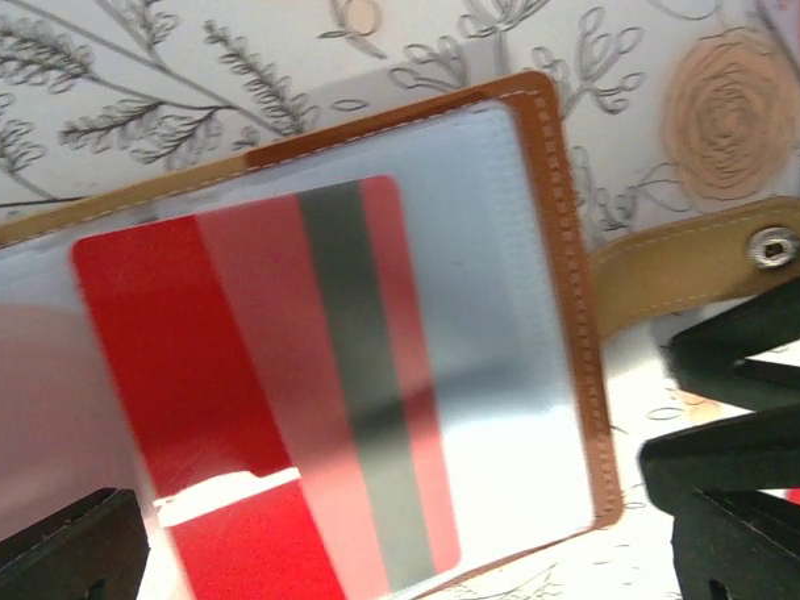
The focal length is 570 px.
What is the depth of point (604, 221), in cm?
12.9
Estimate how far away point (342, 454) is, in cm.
11.1
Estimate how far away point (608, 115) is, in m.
0.122
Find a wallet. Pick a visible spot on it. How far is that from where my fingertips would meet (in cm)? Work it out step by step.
Where the fingertips would meet: pixel (410, 520), depth ≈ 9.5 cm
Wallet: pixel (275, 341), depth ≈ 10.2 cm
Forward = object depth - fingertip depth = 10.2 - 9.5 = 0.7 cm
Right of the fingertips ≈ -2.4 cm
Down from the fingertips ≈ -3.0 cm
Straight-line distance = sqrt(forward^2 + right^2 + down^2) = sqrt(0.7^2 + (-2.4)^2 + (-3.0)^2) = 3.9 cm
